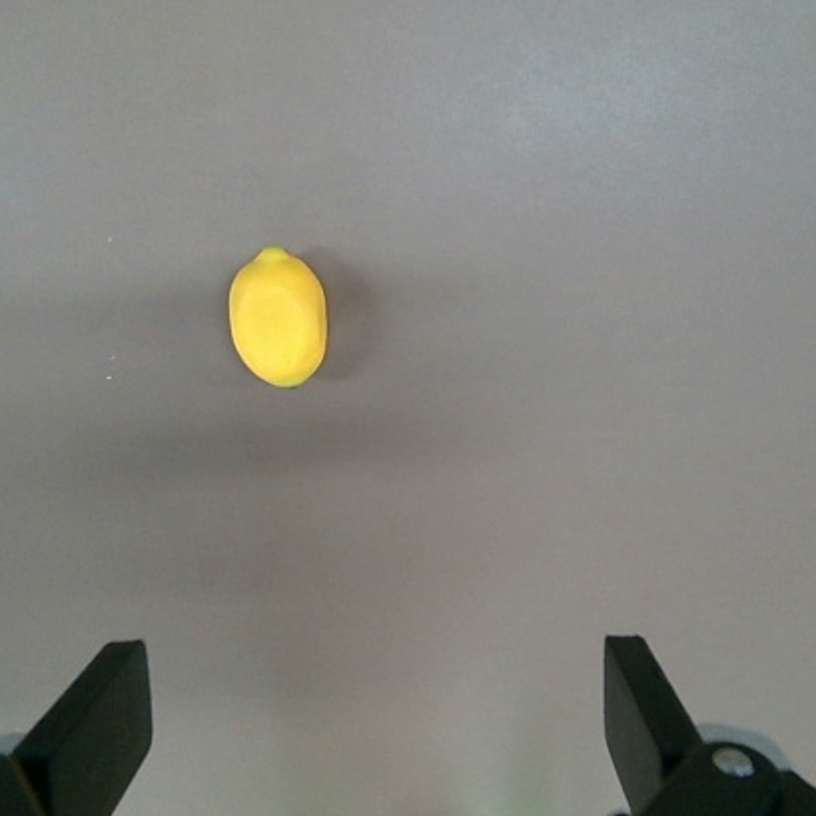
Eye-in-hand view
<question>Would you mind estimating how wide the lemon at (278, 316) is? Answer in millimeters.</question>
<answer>Probably around 62 millimeters.</answer>
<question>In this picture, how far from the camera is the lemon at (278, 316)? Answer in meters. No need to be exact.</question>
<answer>About 0.48 meters from the camera.</answer>
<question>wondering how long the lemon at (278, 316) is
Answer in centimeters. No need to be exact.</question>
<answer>Looks like 9 centimeters.</answer>
